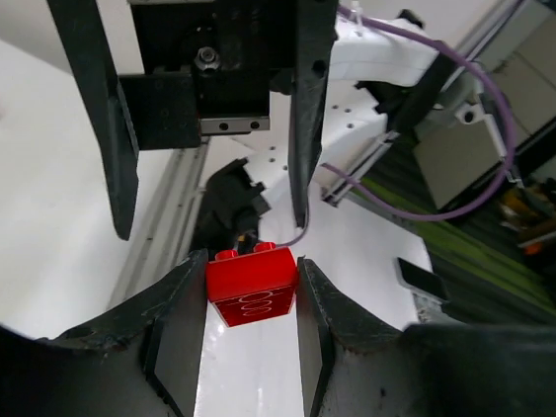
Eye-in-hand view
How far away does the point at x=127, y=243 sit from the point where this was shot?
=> 54 centimeters
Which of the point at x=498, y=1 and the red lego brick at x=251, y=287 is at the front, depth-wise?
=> the red lego brick at x=251, y=287
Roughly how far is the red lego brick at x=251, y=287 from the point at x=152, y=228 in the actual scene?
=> 50 centimeters
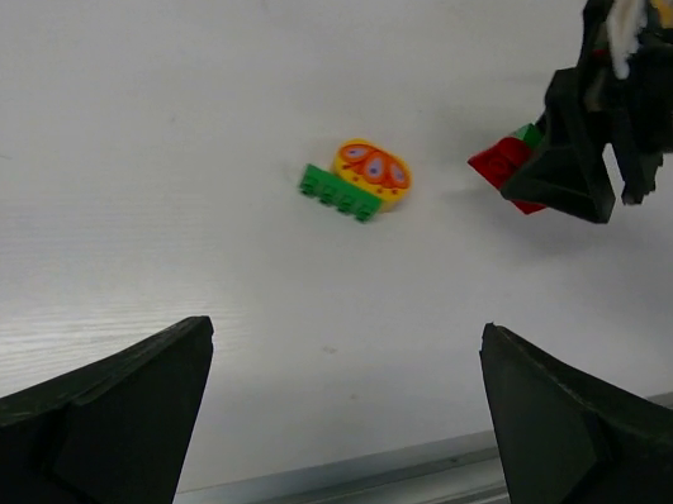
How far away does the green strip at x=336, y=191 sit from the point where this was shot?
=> 38 centimeters
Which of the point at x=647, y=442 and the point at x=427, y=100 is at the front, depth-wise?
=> the point at x=647, y=442
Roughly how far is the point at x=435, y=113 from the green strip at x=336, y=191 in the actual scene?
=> 13 centimeters
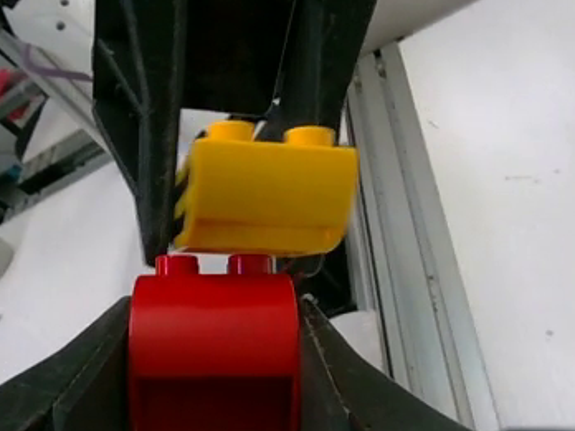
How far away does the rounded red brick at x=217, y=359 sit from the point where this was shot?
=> 12 centimeters
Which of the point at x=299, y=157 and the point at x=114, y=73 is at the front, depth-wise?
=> the point at x=299, y=157
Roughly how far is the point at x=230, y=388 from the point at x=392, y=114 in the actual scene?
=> 57 centimeters
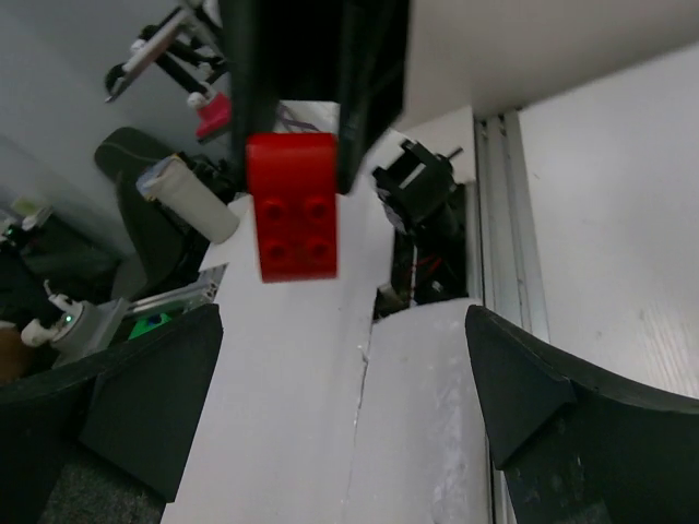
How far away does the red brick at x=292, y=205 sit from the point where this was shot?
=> 16 centimeters
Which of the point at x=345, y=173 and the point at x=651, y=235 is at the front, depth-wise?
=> the point at x=345, y=173
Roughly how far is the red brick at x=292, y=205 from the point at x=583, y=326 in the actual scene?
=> 37 centimeters
